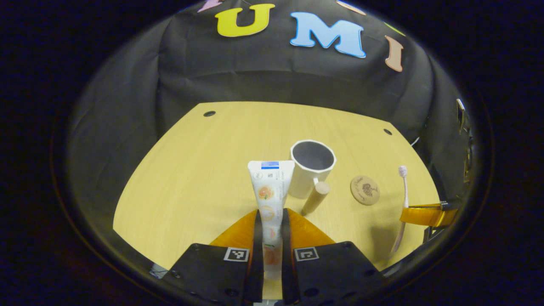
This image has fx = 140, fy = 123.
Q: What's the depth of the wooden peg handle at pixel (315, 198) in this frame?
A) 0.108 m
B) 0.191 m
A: B
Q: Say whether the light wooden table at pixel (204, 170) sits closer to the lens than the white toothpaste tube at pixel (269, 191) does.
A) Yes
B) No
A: B
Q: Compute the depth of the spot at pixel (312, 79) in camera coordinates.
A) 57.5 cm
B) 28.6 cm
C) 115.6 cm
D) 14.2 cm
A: A
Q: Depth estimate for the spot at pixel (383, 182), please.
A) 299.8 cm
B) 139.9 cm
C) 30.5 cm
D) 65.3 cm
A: C
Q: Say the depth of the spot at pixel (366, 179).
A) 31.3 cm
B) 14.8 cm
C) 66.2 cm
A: A
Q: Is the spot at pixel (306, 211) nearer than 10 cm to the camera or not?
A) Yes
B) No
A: B
